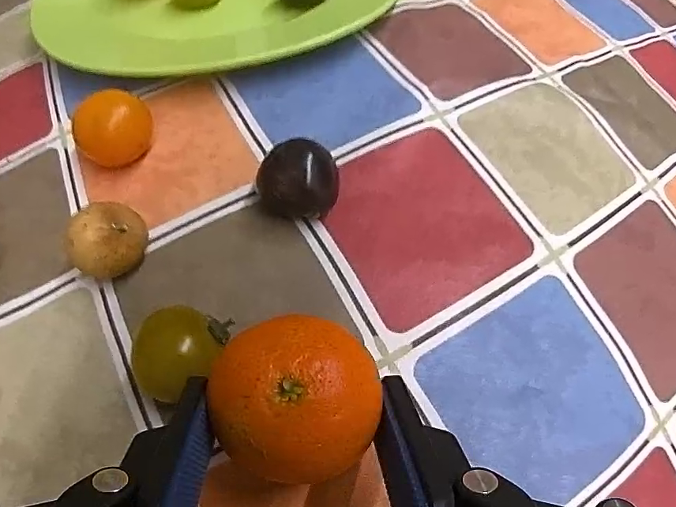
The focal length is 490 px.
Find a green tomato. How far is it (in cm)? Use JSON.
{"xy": [178, 342], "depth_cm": 12.9}
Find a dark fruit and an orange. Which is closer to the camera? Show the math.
Dark fruit: pixel (297, 178), depth ≈ 15.8 cm
Orange: pixel (293, 388), depth ≈ 9.9 cm
Compare the depths: 9.9 < 15.8
Answer: orange
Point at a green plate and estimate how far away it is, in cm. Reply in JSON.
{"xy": [87, 21], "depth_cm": 22.7}
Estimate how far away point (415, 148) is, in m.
0.188
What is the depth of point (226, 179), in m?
0.183
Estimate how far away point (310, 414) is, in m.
0.097
